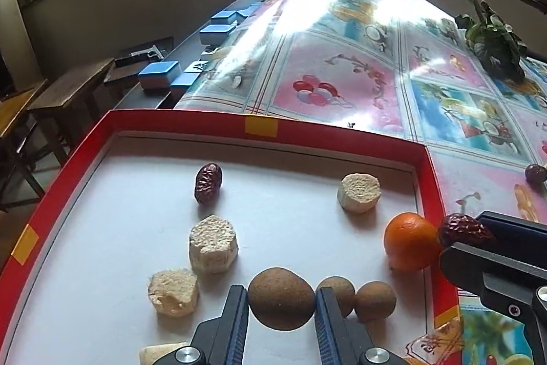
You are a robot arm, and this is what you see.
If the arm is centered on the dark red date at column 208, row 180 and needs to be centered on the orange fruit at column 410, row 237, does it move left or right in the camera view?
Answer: right
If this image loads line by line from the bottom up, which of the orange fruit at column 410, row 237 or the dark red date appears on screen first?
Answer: the orange fruit
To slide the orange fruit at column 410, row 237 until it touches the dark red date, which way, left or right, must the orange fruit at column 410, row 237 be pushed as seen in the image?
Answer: left
